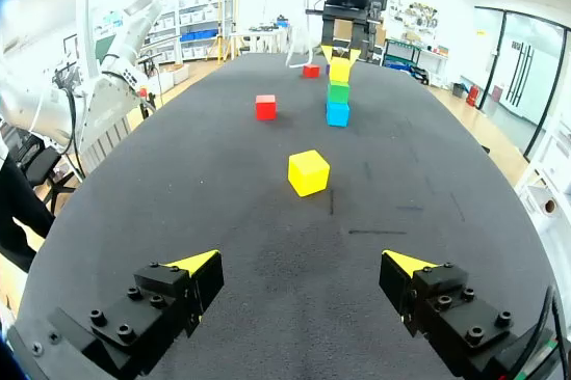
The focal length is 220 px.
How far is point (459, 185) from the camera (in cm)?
24.7
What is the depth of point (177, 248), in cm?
15.5
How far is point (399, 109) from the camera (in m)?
0.417
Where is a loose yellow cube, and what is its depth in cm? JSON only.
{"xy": [308, 172], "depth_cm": 20.1}
